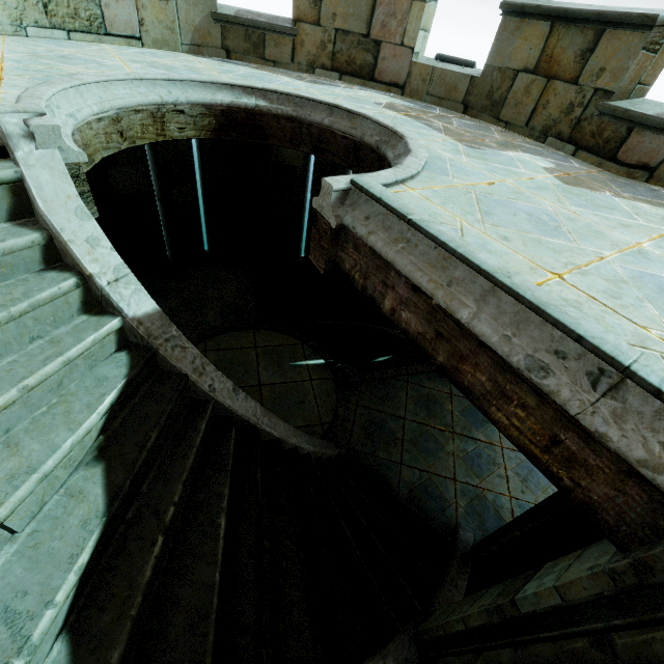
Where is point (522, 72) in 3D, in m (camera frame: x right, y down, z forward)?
(2.85, -3.89, 4.96)

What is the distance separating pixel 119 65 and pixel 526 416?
19.5 ft

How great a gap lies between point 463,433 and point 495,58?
6.33m

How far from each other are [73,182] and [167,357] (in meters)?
1.48

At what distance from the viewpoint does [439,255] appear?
183 cm

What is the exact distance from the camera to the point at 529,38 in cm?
478

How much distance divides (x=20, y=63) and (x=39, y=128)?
247 centimetres

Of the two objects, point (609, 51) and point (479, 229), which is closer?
point (479, 229)

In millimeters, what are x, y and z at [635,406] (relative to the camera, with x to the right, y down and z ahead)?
(1143, 280, 1251)

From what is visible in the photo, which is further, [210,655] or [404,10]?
[404,10]

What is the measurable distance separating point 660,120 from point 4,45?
25.6 ft

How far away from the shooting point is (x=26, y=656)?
160 centimetres

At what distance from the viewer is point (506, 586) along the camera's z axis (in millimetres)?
2205

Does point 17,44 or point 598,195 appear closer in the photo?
point 598,195

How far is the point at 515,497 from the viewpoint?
18.3 ft

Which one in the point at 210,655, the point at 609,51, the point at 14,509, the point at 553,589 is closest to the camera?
the point at 553,589

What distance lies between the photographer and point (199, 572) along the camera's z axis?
2346mm

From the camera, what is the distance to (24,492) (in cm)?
187

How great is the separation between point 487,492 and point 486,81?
6784 mm

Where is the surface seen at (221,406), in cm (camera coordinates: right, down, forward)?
(-105, 70, 315)

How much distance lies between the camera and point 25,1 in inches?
180

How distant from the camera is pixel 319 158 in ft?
24.7

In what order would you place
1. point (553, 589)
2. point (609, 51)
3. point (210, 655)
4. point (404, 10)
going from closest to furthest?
point (553, 589), point (210, 655), point (609, 51), point (404, 10)
